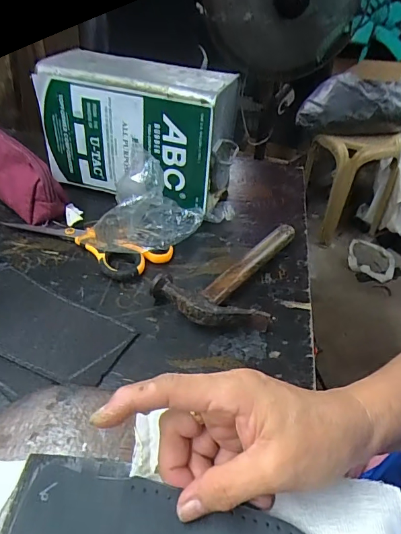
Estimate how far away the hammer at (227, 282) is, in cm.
45.1
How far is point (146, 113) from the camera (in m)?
0.51
